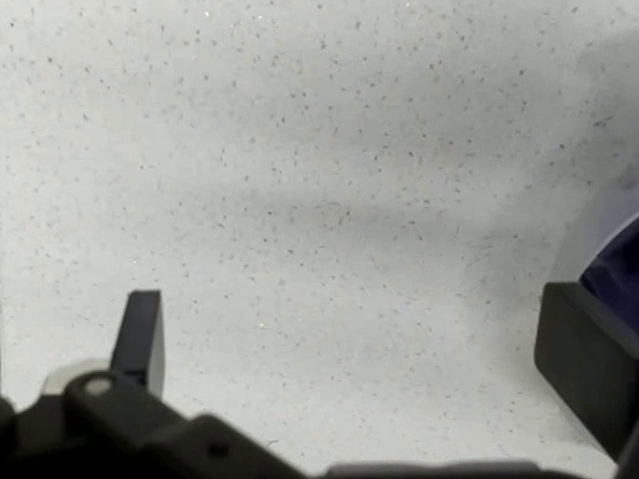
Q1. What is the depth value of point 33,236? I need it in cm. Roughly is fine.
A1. 44 cm from the camera.

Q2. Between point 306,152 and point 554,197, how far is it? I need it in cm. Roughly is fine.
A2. The distance is about 14 cm.

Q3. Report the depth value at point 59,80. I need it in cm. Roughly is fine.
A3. I'd say 39 cm.

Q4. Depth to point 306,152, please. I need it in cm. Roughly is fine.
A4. I'd estimate 41 cm.

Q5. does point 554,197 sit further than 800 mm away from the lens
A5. no

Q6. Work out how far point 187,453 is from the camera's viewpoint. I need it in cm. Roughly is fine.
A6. Its depth is about 9 cm.

